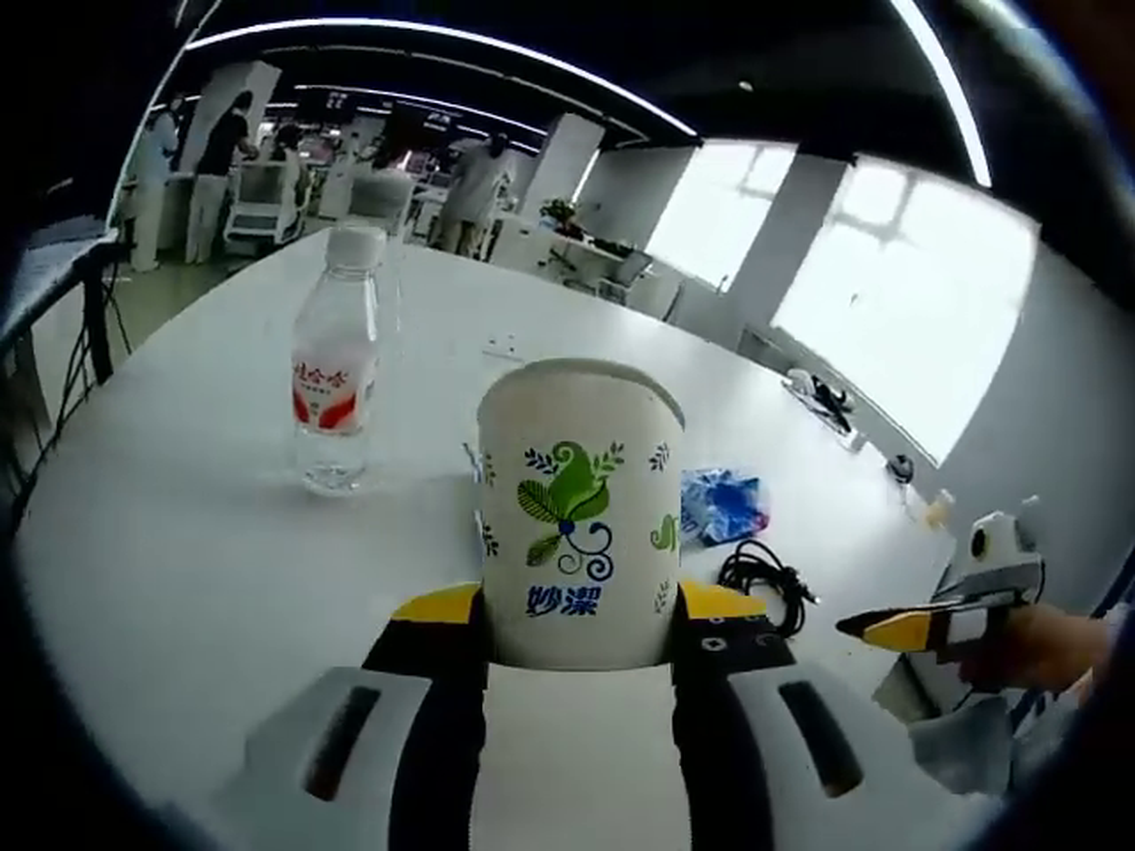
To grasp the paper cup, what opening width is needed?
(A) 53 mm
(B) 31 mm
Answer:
(A)
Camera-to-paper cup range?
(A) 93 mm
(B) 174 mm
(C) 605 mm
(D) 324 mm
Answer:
(A)
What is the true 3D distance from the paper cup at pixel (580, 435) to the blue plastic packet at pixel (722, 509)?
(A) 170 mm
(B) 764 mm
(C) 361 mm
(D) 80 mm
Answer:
(C)
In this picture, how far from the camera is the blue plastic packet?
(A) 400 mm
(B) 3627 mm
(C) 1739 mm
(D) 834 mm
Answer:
(A)
